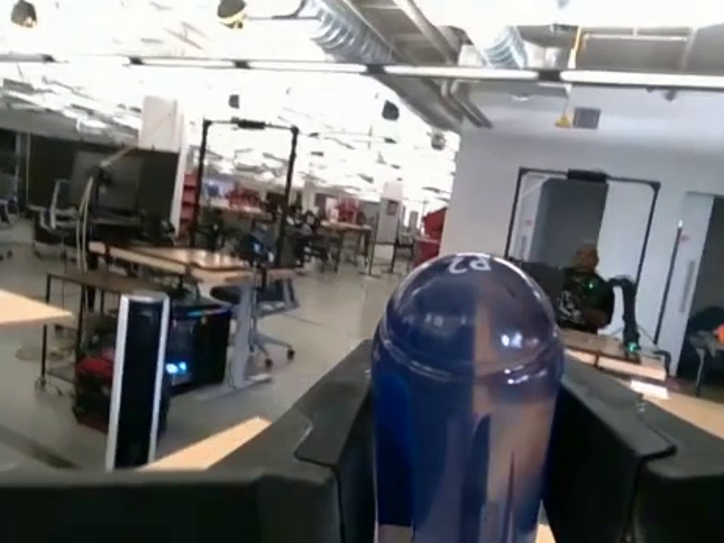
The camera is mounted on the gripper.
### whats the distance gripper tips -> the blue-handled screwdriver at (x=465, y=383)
3.5 cm

